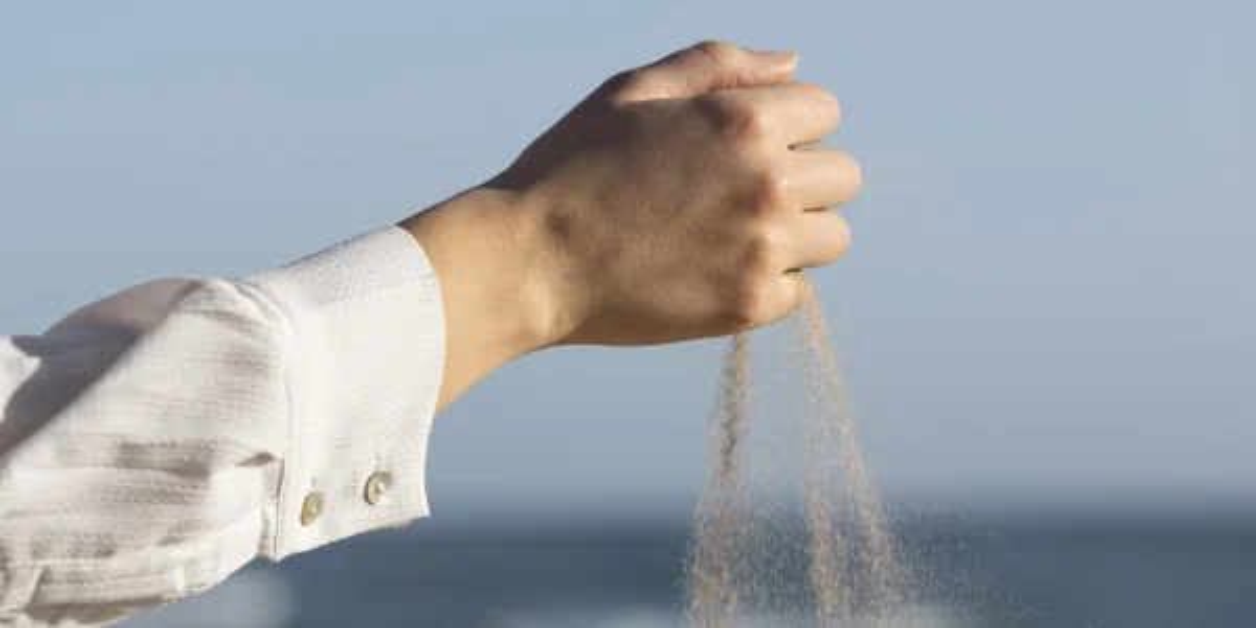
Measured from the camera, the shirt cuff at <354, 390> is 1055 mm away.
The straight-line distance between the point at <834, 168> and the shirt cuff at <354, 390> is 215 mm.
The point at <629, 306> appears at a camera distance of 1120 mm.
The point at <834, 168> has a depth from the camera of 1166 mm.
